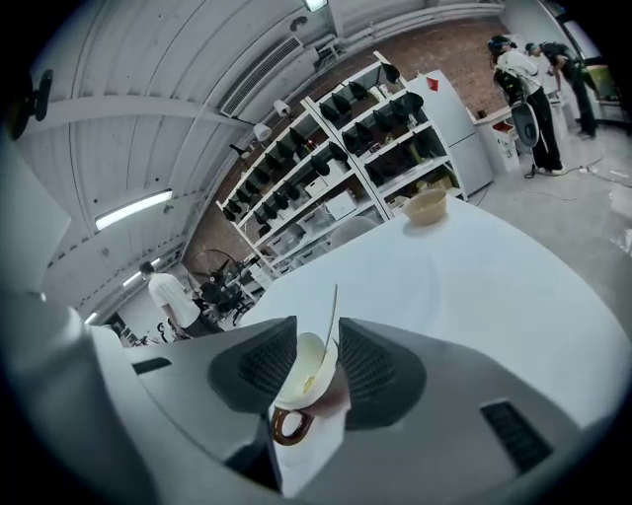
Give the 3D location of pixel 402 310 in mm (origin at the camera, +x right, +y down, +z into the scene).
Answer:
(131, 98, 207)

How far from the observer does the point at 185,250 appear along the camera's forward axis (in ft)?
14.946

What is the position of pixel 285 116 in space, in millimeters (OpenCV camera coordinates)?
(-566, -2279, 2096)

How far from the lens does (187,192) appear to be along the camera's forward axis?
9.296 ft

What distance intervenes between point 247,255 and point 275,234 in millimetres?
1731

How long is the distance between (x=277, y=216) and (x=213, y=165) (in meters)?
2.300

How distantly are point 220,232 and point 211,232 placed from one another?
1.293 feet

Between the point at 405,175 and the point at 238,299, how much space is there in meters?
4.213

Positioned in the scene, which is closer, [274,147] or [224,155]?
[274,147]

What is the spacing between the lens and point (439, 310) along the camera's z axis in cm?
16.3

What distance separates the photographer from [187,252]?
471.6cm

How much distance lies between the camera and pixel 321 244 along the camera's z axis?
2.278 m

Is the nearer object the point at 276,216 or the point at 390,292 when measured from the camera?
the point at 390,292

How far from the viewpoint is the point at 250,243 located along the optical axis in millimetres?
2638

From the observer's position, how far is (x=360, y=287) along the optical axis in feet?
1.055

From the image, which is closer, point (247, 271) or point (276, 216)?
point (276, 216)

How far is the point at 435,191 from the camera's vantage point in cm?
31.8

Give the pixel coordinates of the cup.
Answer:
[308,375]

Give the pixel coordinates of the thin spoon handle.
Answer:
(332, 317)
